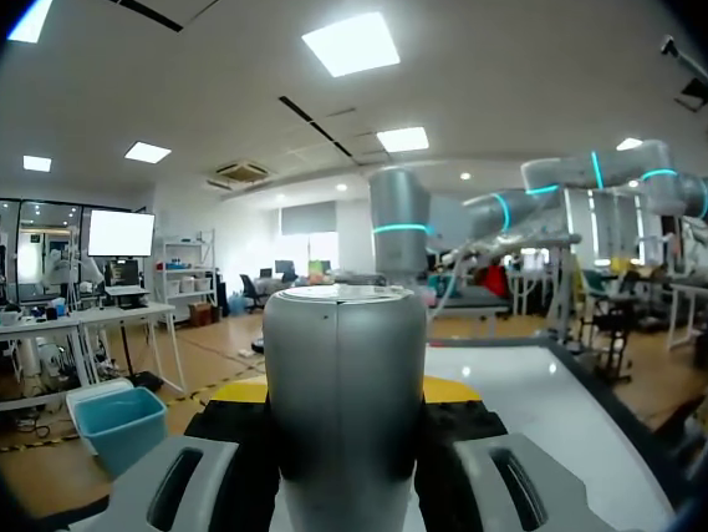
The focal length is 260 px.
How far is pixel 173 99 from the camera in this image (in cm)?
168.8

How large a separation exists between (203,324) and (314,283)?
275.1cm

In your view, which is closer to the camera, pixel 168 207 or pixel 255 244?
pixel 168 207

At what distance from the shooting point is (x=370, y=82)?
6.469 feet

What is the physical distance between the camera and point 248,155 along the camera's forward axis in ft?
10.904

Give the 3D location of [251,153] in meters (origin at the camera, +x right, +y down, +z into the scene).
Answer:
(-1.442, -1.588, 3.301)

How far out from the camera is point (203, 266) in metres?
4.460

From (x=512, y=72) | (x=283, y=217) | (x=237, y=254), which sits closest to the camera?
(x=512, y=72)

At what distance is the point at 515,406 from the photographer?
0.357 m

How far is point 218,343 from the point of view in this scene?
3.029 metres

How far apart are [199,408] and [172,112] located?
276.5 cm

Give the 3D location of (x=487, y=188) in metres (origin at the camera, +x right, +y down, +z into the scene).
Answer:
(2.602, -1.501, 4.530)

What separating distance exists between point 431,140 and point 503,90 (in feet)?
4.518

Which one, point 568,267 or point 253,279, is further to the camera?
point 253,279

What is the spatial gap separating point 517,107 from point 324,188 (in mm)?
3607

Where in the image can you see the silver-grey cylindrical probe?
[345, 419]

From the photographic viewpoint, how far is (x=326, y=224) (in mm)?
5320

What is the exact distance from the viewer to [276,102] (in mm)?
2169
